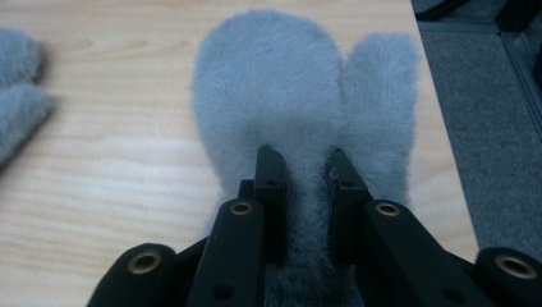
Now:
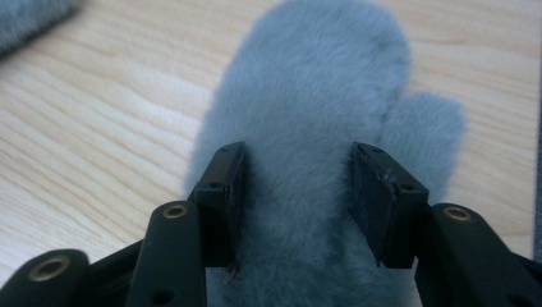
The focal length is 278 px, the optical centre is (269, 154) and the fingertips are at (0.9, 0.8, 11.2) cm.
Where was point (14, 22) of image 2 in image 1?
[6, 137]
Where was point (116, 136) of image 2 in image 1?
[132, 201]
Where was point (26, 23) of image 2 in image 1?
[15, 135]
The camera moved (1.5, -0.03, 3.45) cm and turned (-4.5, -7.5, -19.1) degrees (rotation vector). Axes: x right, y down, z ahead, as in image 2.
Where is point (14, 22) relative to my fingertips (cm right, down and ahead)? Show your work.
In image 1: (6, 137)
Lens distortion: small
Without the rotation = (6, 137) rotated by (4.5, 7.5, 19.1) degrees = (84, 45)
Parallax in x = 84 - 14 = 70 px
Pixels from centre = 84 - 269 = -185 px
Depth = (focal length * move right - pixels from centre * move ahead) / parallax = (278 * 1.5 - (-185) * 3.45) / 70 = (417 - (-638.25)) / 70 = 1055.25 / 70 = 15.1 cm
Right of the camera = (x - centre x) * depth / focal length = (14 - 269) * 15.1 / 278 = -13.9 cm
Down from the camera = (y - centre y) * depth / focal length = (22 - 154) * 15.1 / 278 = -7.2 cm
From the fingertips = (right, down, depth) - fingertips = (-13.9, -7.2, 15.1) - (0.9, 0.8, 11.2) = (-14.8, -8.0, 3.9) cm
Between the fingers? no
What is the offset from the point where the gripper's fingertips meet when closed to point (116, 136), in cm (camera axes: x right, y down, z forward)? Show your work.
In image 1: (132, 201)
Lens distortion: small
Without the rotation = (132, 201) rotated by (4.5, 7.5, 19.1) degrees = (171, 139)
Parallax in x = 171 - 116 = 55 px
Pixels from centre = 171 - 269 = -98 px
Depth = (focal length * move right - pixels from centre * move ahead) / parallax = (278 * 1.5 - (-98) * 3.45) / 55 = (417 - (-338.1)) / 55 = 755.1 / 55 = 13.7 cm
Right of the camera = (x - centre x) * depth / focal length = (116 - 269) * 13.7 / 278 = -7.5 cm
Down from the camera = (y - centre y) * depth / focal length = (136 - 154) * 13.7 / 278 = -0.9 cm
From the fingertips = (right, down, depth) - fingertips = (-7.5, -0.9, 13.7) - (0.9, 0.8, 11.2) = (-8.4, -1.7, 2.5) cm
Between the fingers? no
